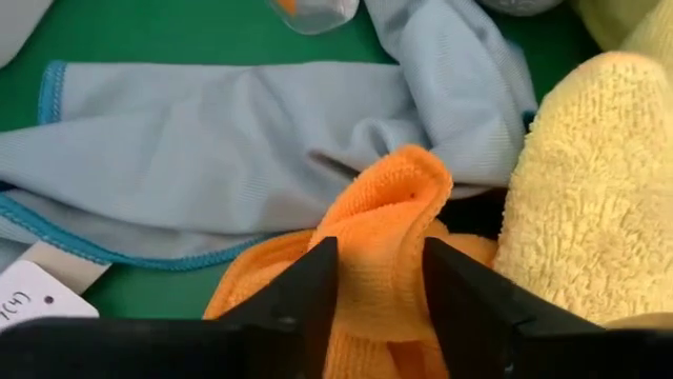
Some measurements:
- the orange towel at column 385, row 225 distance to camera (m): 0.10
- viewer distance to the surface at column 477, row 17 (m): 0.16
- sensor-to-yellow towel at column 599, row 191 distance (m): 0.11
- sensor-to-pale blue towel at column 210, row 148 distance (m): 0.15
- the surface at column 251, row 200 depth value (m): 0.14
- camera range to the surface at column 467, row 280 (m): 0.07
